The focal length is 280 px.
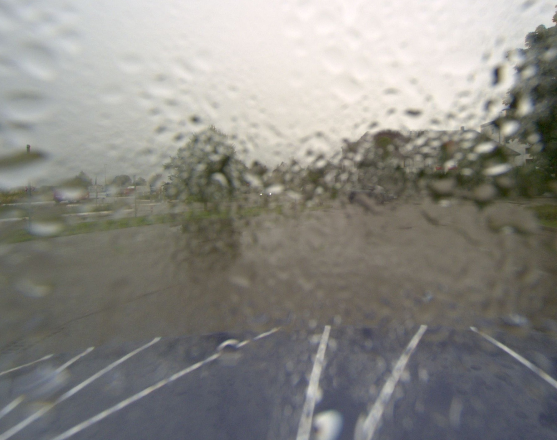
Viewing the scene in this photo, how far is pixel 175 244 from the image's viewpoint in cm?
882

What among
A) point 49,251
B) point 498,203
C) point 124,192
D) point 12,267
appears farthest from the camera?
point 124,192

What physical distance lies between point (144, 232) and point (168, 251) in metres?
3.68

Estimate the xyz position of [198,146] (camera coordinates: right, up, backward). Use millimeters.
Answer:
(-4672, 4514, -17917)

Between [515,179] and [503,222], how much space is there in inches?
931

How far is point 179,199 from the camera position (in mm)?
42093

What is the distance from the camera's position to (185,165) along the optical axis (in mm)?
17691

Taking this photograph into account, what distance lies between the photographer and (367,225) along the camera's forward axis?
33.2ft

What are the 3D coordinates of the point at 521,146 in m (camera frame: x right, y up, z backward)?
(8.90, 2.65, -8.79)

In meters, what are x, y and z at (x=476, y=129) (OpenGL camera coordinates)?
(41.56, 18.66, -51.59)

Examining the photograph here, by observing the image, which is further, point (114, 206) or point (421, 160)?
point (421, 160)

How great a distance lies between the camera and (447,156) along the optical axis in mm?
48951

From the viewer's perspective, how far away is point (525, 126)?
28.8 feet

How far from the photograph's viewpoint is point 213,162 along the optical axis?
728 inches

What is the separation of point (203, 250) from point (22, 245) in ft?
17.9

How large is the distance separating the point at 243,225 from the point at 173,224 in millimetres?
3190

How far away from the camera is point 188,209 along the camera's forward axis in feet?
92.7

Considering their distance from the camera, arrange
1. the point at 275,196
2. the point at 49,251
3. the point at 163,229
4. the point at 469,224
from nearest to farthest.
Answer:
the point at 49,251, the point at 469,224, the point at 163,229, the point at 275,196

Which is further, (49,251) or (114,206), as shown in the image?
(114,206)

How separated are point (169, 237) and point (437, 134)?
2306 inches

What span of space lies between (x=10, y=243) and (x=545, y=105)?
62.0ft

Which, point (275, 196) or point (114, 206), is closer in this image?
point (114, 206)

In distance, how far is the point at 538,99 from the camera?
24.8ft
